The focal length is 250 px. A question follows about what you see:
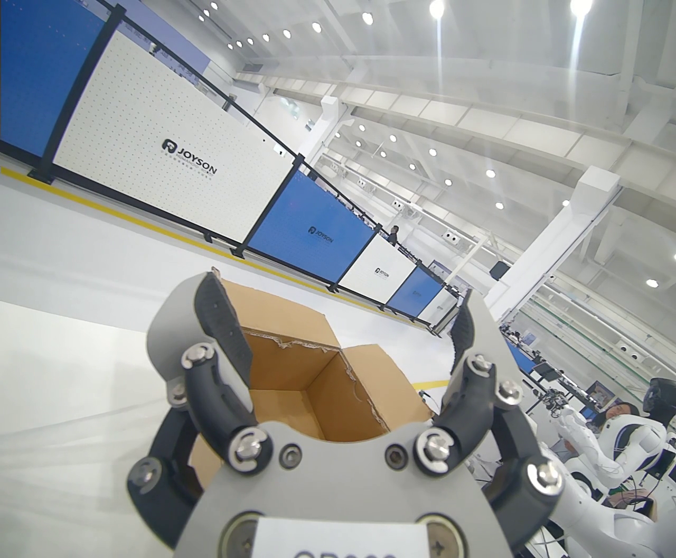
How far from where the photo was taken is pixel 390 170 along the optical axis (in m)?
11.058

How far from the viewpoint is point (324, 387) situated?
0.641 metres

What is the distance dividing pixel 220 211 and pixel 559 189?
8894 millimetres

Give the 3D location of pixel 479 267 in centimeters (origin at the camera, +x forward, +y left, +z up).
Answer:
(893.0, -480.4, 43.3)

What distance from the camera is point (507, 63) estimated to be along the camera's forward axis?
6720 mm

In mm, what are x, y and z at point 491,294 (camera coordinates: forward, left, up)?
(6907, -4061, -424)

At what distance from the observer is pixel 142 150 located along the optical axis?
5.604ft

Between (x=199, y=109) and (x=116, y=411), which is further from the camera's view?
(x=199, y=109)

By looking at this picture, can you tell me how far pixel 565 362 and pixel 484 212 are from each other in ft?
19.682

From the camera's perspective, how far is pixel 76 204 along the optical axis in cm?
150.5

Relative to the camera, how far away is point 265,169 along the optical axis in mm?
2254

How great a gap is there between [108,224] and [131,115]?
0.739m

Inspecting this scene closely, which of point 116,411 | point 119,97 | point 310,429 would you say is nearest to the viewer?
point 116,411

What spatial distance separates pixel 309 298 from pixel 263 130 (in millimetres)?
1703

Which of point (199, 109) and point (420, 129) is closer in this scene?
point (199, 109)

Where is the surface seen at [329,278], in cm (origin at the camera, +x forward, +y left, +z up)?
(352.3, 20.1, 0.9)

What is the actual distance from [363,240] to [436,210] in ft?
25.268

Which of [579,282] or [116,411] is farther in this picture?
[579,282]

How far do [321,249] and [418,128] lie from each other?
897.3 cm

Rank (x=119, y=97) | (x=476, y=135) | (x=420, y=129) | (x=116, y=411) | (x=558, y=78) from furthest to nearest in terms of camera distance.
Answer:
(x=420, y=129) > (x=476, y=135) > (x=558, y=78) > (x=119, y=97) > (x=116, y=411)

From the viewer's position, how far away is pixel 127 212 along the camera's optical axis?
1830 millimetres

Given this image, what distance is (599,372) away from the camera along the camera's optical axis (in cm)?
784.7

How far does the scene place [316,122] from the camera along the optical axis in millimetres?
11103
